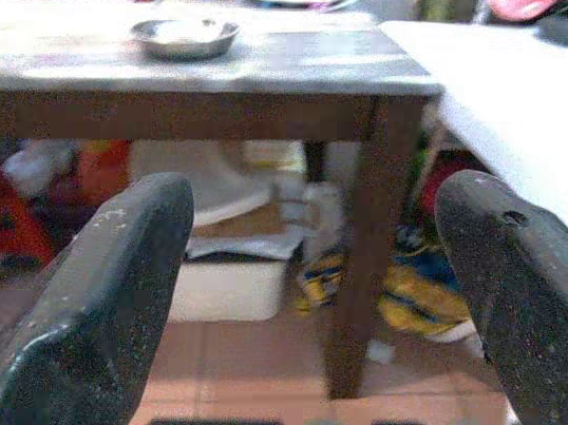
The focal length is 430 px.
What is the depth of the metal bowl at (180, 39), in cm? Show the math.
Physical span ≈ 11.4 cm
Opposite edges: (135, 39), (233, 39)
Span in the image = 233 − 135 = 98 px
Depth = focal length × physical span / span in the image = 430 × 11.4 / 98 = 50.0 cm
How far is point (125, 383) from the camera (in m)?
0.07
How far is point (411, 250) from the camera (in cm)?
95.2
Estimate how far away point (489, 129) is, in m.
0.40
